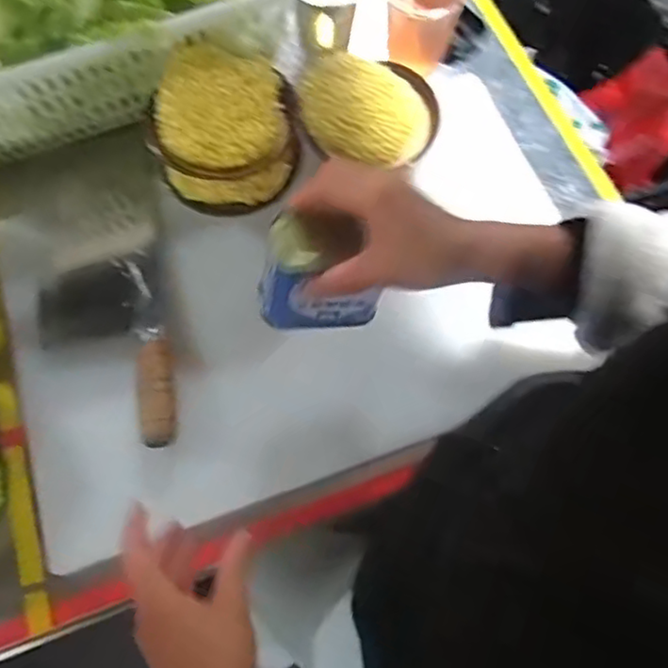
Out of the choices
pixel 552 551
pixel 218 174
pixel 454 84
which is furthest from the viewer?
pixel 454 84

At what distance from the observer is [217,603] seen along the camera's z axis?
431 mm

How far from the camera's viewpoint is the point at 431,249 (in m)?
0.43

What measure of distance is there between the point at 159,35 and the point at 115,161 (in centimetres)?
21.2

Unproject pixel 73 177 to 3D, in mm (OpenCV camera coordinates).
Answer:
(-299, -181, 728)

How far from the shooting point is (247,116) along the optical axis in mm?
577

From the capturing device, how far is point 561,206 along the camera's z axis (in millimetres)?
689

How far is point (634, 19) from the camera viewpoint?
1095mm

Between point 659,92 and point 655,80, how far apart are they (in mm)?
22

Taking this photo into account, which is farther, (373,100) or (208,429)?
(373,100)

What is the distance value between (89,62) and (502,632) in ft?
1.90

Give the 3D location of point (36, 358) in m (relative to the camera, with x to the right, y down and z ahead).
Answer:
(-0.277, 0.021, 0.600)

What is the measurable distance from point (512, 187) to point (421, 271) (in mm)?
333

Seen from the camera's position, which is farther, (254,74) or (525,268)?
(254,74)

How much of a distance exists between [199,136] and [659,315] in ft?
1.28

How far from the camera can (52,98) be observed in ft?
1.95

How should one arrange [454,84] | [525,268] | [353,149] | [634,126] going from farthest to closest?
[634,126] → [454,84] → [353,149] → [525,268]

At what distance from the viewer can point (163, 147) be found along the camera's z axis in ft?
1.85

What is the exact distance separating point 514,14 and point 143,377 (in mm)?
949

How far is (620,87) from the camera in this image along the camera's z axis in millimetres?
1139

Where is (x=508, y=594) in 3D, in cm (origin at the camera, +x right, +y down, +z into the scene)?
(12.9, 19.1, 51.0)

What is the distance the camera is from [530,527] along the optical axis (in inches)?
20.10
